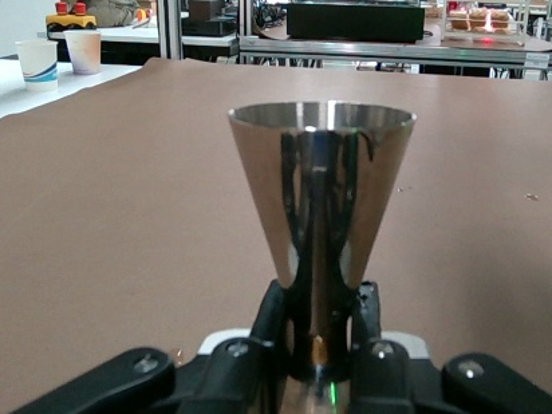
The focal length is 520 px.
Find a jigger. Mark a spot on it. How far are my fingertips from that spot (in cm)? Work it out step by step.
Where the fingertips would meet: at (322, 329), depth ≈ 16.4 cm
Jigger: at (322, 161), depth ≈ 10.5 cm
Ahead = object depth − fingertip depth = 10.5 − 16.4 = -5.9 cm
Right of the fingertips ≈ 0.4 cm
Down from the fingertips ≈ -5.7 cm
Total distance = √(ahead² + right² + down²) = √((-5.9)² + 0.4² + (-5.7)²) = 8.2 cm
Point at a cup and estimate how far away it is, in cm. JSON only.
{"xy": [36, 54], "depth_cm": 92.3}
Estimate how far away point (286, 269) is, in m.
0.121
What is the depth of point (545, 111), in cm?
88.9
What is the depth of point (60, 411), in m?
0.096
